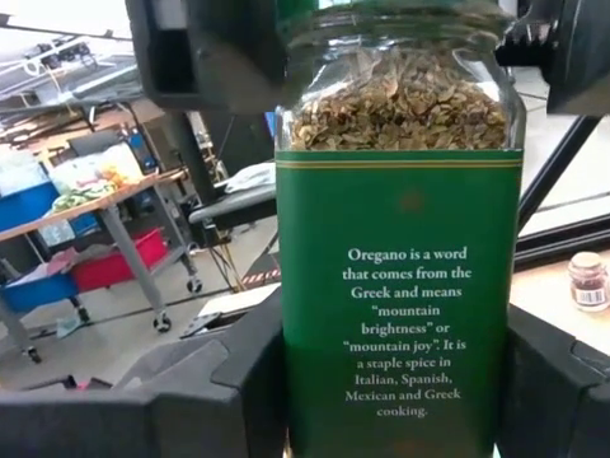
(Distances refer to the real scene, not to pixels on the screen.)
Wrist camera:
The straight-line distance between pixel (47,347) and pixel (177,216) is 4.8 feet.
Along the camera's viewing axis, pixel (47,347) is 11.7 feet out.
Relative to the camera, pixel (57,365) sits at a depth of 10.3 feet.
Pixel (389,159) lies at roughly 0.2 feet from the camera.
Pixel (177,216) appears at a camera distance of 12.2 feet.
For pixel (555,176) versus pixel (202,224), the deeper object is pixel (202,224).
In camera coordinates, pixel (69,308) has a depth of 13.2 feet.
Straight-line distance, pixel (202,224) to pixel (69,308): 11.7 feet.
